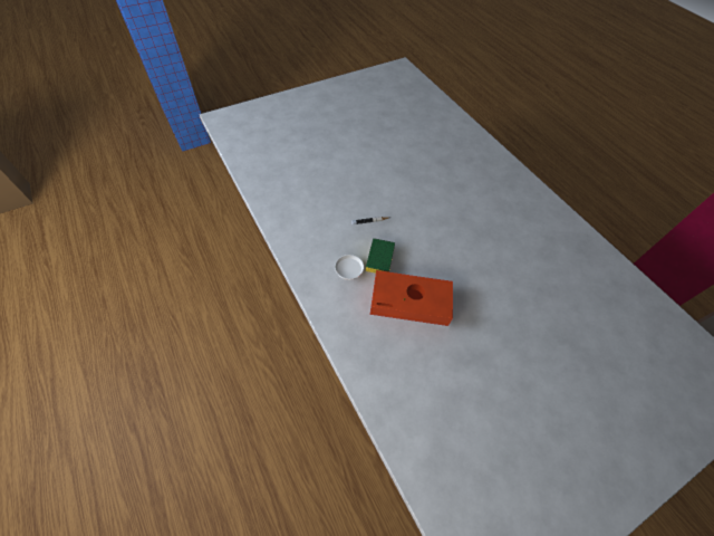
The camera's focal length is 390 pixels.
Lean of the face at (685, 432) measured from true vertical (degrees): 90°
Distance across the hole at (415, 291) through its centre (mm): 49 millimetres
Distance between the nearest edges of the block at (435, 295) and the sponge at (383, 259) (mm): 16 millimetres
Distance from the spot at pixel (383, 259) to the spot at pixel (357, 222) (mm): 165 millimetres
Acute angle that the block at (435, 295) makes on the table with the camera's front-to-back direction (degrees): 85°
